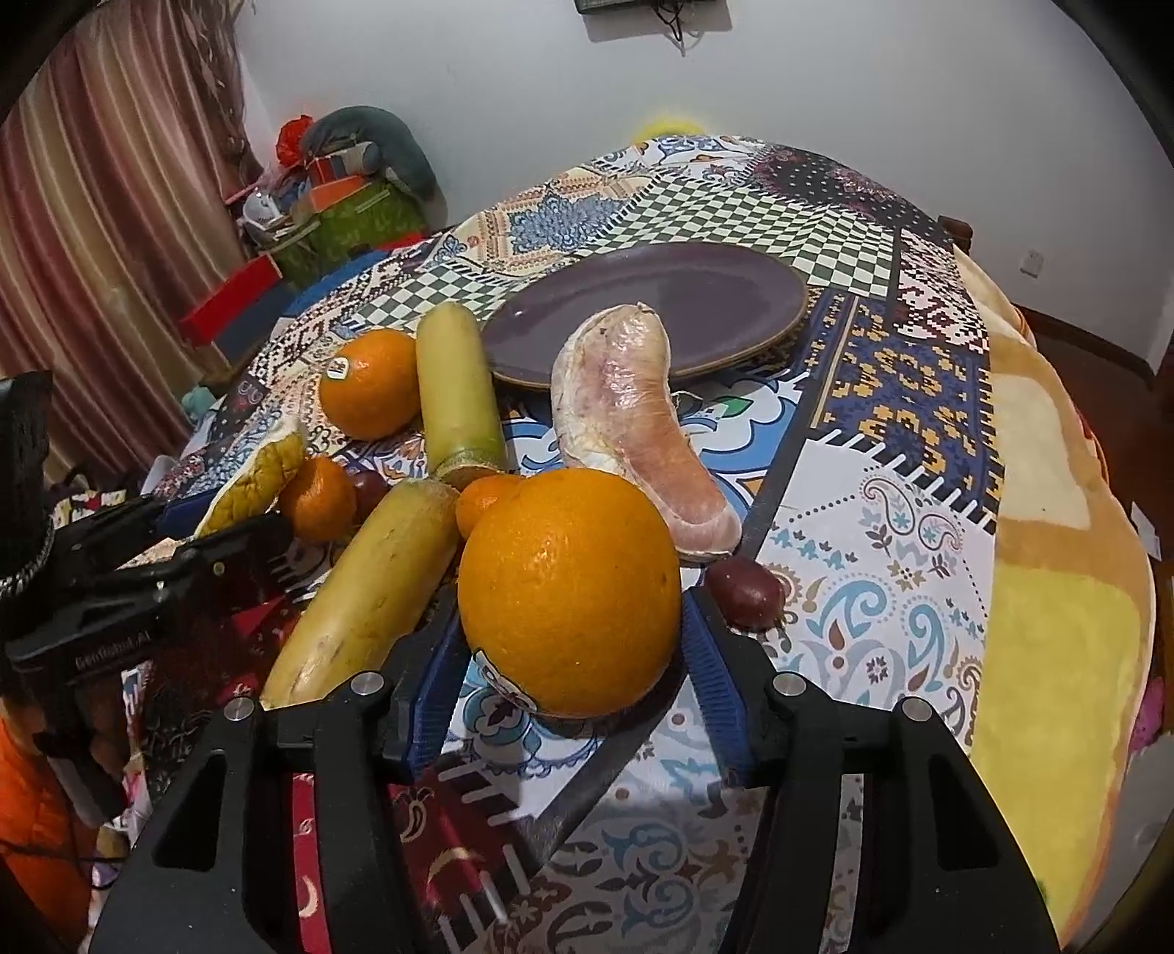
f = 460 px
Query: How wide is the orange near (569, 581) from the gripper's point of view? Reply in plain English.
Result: The span of the orange near (569, 581) from edge to edge is 2.0 inches.
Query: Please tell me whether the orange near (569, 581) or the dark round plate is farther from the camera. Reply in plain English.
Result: Comparing the dark round plate and the orange near (569, 581), the more distant object is the dark round plate.
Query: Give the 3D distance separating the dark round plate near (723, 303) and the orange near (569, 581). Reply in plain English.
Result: The vector from the dark round plate near (723, 303) to the orange near (569, 581) has a length of 8.5 inches.
